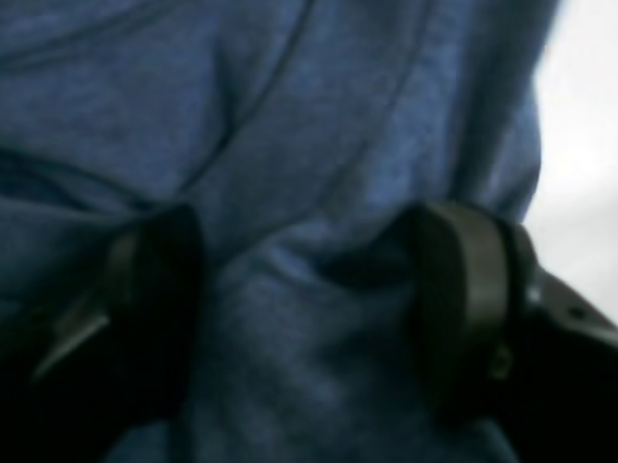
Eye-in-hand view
Q: What is the distance between the camera and pixel column 255, row 385 (metres)?
A: 0.097 m
Q: Tell me the distance from the camera to pixel column 410, row 90. Report lengths in metres.
A: 0.112 m
Q: what is distance of pixel column 312, row 143 to the camera
Report lengths in metres.
A: 0.110 m
Q: What's the camera depth reading for pixel column 330, row 244 (metres)?
A: 0.105 m
Q: Can you tell me whether pixel column 484, row 289 or pixel column 213, row 125 is closer to the camera?
A: pixel column 484, row 289
Q: Distance between pixel column 330, row 244 and pixel column 286, row 354 please
Report lengths in metres.
A: 0.024 m
